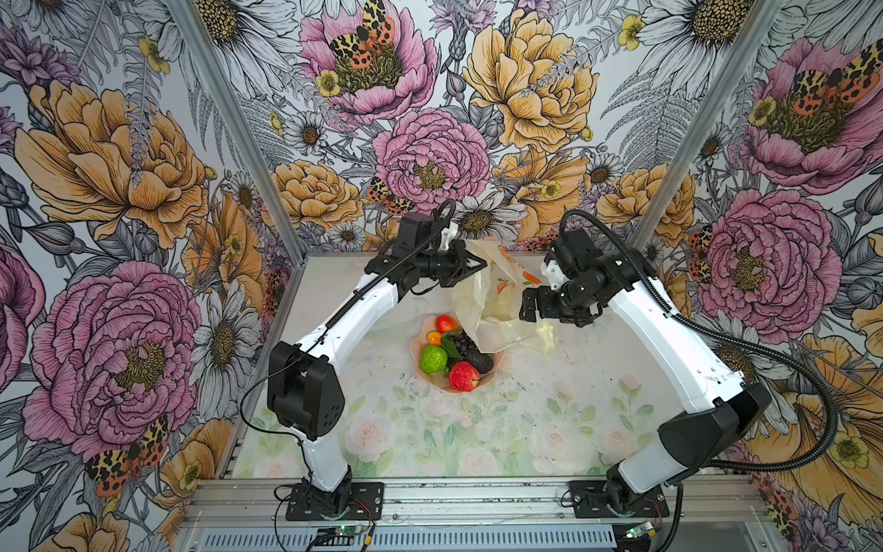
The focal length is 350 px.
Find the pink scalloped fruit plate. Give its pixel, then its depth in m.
(420, 339), 0.967 m
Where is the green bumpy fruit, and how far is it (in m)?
(434, 359), 0.879 m
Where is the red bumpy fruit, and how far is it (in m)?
(463, 376), 0.835 m
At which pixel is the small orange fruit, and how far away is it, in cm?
(434, 338), 94.7 cm
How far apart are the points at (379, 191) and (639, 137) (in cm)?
76.9
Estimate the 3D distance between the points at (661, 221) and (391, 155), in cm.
87.6
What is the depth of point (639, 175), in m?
1.060
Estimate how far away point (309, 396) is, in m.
0.471
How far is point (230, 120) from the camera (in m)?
0.889
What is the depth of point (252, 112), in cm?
91.3
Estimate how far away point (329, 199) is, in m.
1.122
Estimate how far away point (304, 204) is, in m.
1.130
